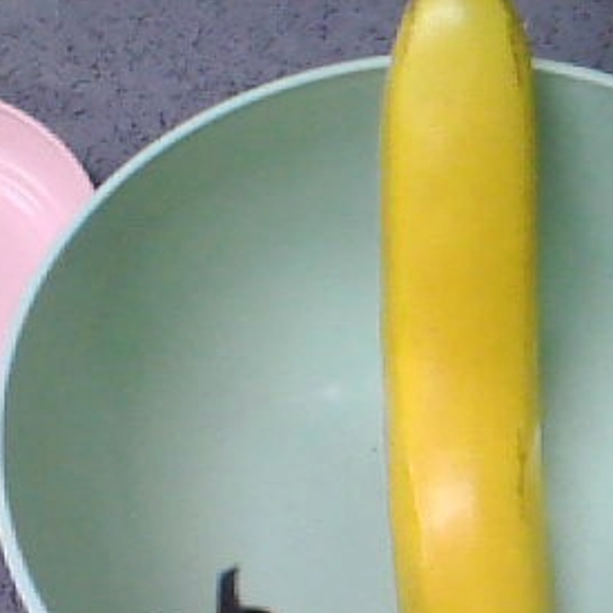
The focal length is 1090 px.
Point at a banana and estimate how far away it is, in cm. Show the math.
Position in the image: (458, 105)
Endpoints: (386, 388), (537, 382)
Span in the image = √((537 - 386)² + (388 - 382)²) = 151 px
Actual span ≈ 3.8 cm
Distance = focal length × actual span / span in the image = 1090 × 3.8 / 151 = 27.4 cm
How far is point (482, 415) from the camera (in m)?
0.274
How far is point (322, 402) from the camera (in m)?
0.331
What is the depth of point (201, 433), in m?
0.315
